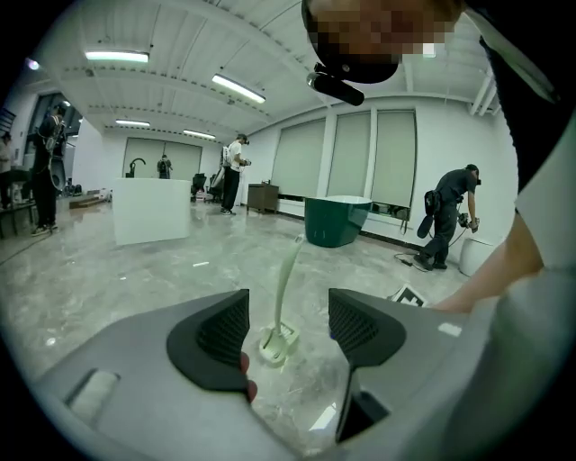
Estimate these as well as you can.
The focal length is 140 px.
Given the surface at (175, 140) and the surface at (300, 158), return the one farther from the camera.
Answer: the surface at (175, 140)
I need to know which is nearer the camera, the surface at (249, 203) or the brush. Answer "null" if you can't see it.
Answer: the brush
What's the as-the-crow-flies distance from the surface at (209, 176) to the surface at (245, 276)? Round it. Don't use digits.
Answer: twenty-one feet
